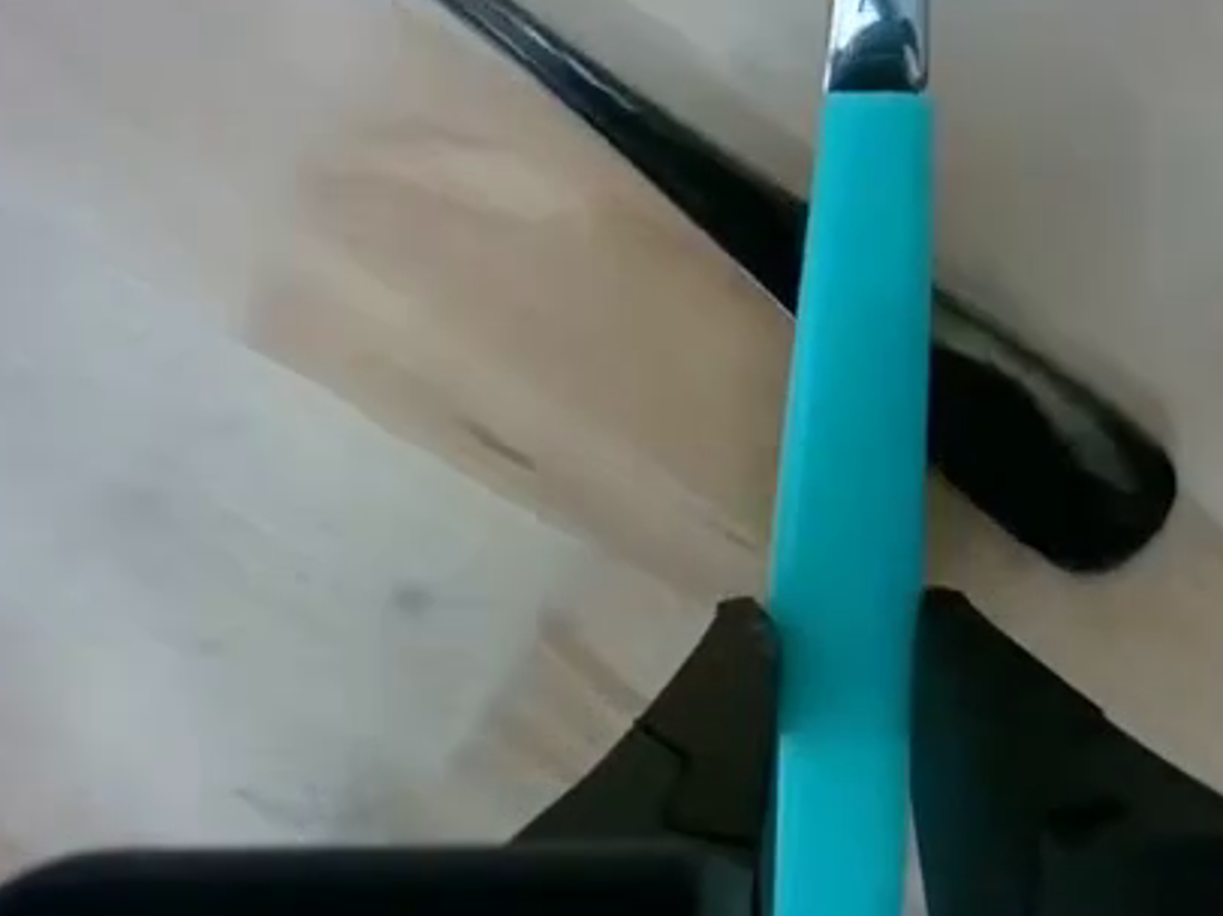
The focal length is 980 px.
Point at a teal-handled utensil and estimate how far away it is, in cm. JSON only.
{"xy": [844, 558], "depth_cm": 9.5}
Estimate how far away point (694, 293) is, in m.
0.111
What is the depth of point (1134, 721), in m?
0.121
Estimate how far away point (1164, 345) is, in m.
0.108
